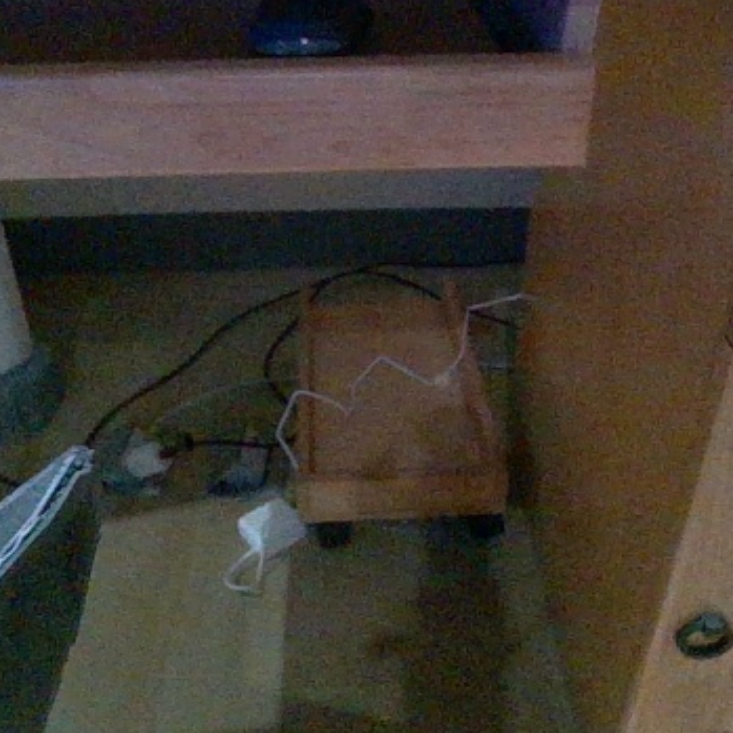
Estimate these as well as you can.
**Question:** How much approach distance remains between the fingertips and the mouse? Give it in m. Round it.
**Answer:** 0.30 meters

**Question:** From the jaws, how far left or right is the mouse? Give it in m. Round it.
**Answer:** 0.03 meters left

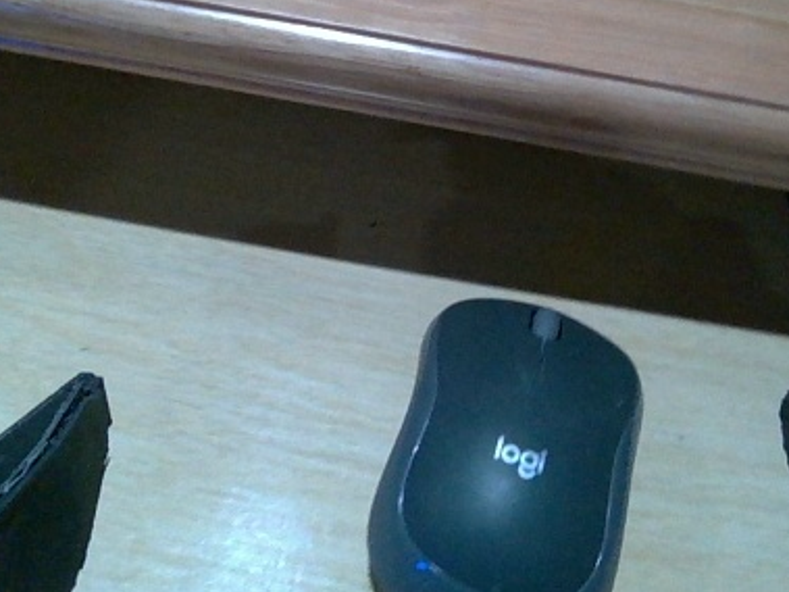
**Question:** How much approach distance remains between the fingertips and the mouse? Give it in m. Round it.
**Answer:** 0.05 meters

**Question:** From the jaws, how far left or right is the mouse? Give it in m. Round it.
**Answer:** 0.02 meters right

